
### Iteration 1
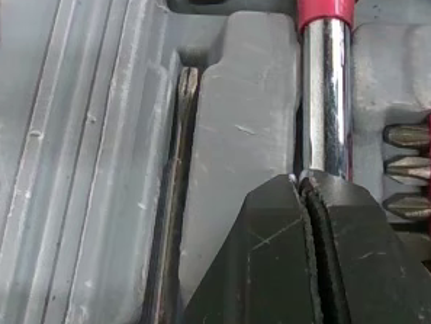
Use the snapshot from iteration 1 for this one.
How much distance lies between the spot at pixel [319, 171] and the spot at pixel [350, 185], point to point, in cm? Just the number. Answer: 0.8

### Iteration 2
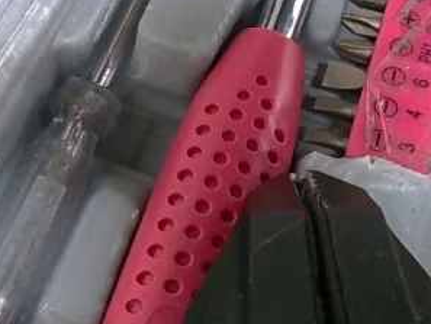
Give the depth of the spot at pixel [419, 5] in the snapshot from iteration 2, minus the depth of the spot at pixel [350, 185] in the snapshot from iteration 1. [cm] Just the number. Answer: 2.6
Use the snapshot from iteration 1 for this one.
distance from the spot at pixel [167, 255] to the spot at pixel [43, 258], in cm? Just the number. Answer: 2.1
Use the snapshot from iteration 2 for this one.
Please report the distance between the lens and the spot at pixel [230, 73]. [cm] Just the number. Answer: 10.4
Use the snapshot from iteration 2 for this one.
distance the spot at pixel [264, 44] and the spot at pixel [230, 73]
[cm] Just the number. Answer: 1.0
